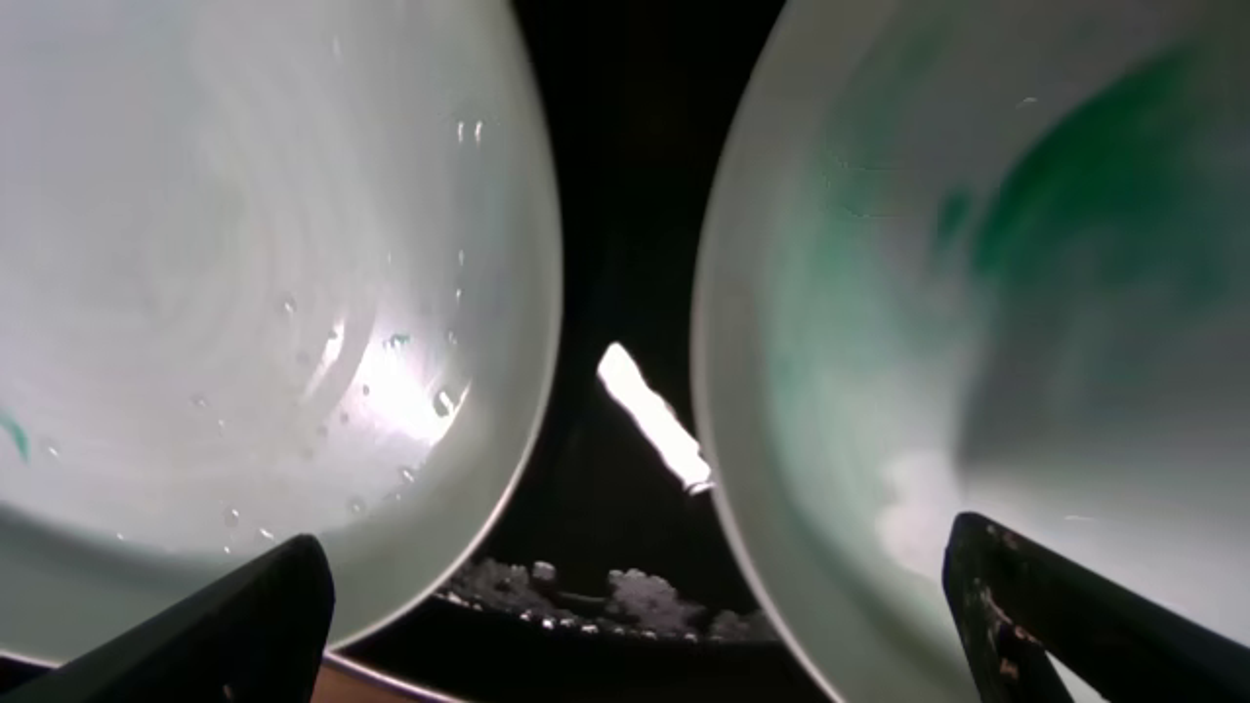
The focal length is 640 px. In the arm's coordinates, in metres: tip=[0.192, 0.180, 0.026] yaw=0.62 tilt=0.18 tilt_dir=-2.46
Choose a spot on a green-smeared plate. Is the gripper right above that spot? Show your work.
Green-smeared plate: at (977, 293)
Going straight down, the gripper lands at: (650, 456)
Offset right in the picture ≈ 0.052 m
Offset up in the picture ≈ 0.038 m
Picture right, in the arm's axes = (cos(yaw), sin(yaw)) = (cos(0.62), sin(0.62)) = (0.814, 0.581)
Picture up, in the arm's axes = (-sin(yaw), cos(yaw)) = (-0.581, 0.814)
Move = offset right × picture right + offset up × picture up = 0.052 × (0.814, 0.581) + 0.038 × (-0.581, 0.814) = (0.020, 0.061) m
Goal = tip + move = (0.192, 0.180) + (0.020, 0.061) = (0.212, 0.241) m
Distance to move = √(0.020² + 0.061²) = 0.064 m
Lined up (within 0.02 m)? 0.064 ≥ 0.02, so no
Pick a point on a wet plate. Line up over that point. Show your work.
Wet plate: at (254, 293)
Going straight down, the gripper lands at: (650, 456)
Offset right in the picture ≈ -0.075 m
Offset up in the picture ≈ 0.030 m
Picture right, in the arm's axes = (cos(yaw), sin(yaw)) = (cos(0.62), sin(0.62)) = (0.814, 0.581)
Picture up, in the arm's axes = (-sin(yaw), cos(yaw)) = (-0.581, 0.814)
Move = offset right × picture right + offset up × picture up = -0.075 × (0.814, 0.581) + 0.030 × (-0.581, 0.814) = (-0.078, -0.019) m
Goal = tip + move = (0.192, 0.180) + (-0.078, -0.019) = (0.114, 0.161) m
Distance to move = √((-0.078)² + (-0.019)²) = 0.080 m
Lined up to begin with (within 0.02 m)? 0.080 ≥ 0.02, so no
